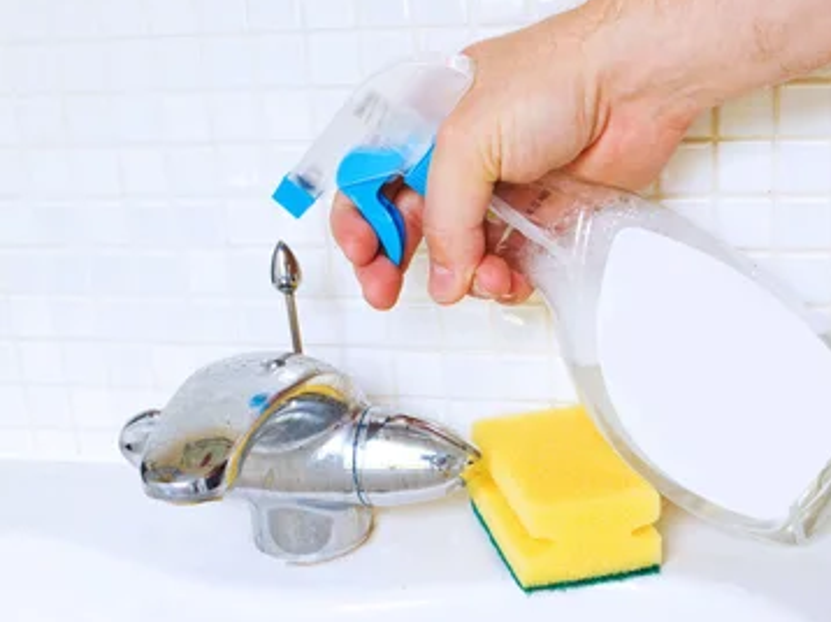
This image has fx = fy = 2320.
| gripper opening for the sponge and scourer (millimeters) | 68 |
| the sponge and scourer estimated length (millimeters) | 100 |
